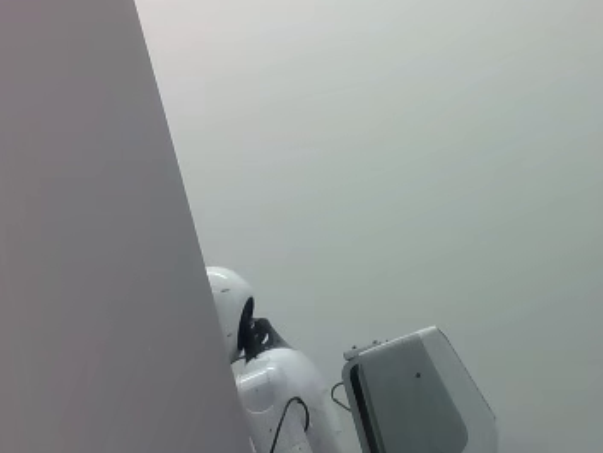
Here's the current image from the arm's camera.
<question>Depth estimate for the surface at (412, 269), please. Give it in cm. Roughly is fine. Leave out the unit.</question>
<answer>311</answer>
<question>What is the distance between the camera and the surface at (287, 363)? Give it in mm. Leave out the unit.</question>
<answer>2303</answer>
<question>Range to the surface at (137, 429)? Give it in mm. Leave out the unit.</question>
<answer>1038</answer>
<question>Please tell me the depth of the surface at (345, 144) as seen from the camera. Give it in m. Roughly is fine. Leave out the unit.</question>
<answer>3.25</answer>
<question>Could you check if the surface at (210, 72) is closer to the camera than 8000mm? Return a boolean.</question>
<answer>True</answer>
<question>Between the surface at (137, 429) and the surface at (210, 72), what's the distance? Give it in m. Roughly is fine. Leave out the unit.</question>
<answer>2.51</answer>
